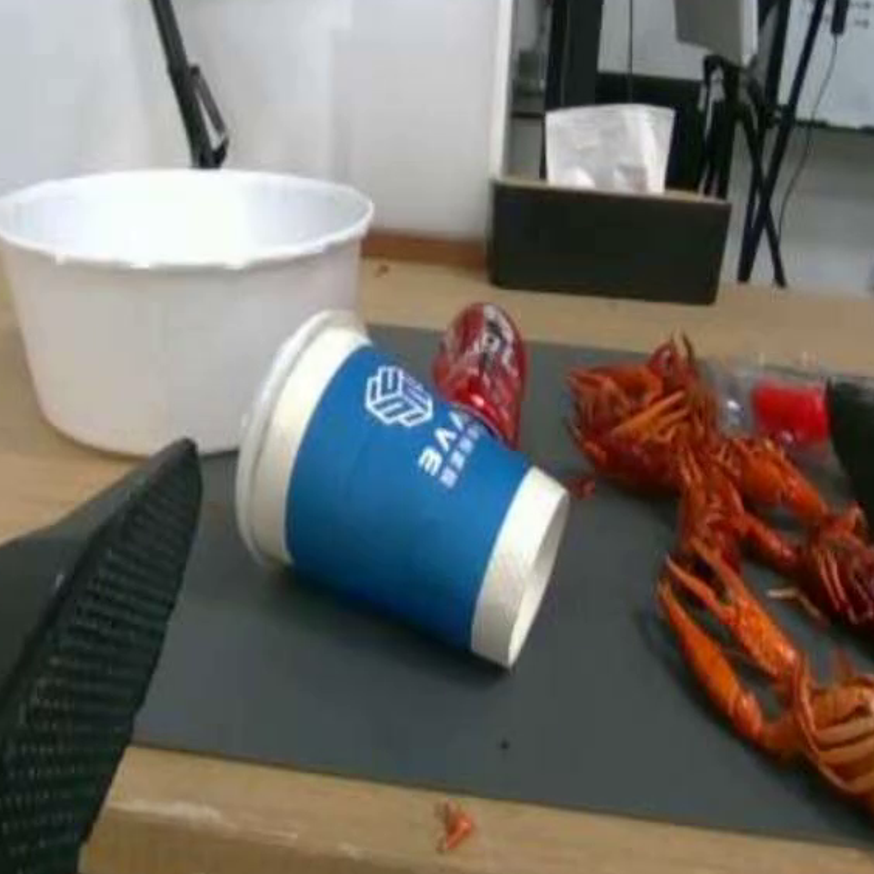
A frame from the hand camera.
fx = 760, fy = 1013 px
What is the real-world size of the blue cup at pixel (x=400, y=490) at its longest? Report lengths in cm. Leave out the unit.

13.0

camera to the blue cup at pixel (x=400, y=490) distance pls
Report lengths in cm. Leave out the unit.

28.2

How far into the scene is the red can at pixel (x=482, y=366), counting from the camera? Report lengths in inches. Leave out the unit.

14.7

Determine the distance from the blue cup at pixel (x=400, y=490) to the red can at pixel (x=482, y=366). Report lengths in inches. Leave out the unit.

4.1

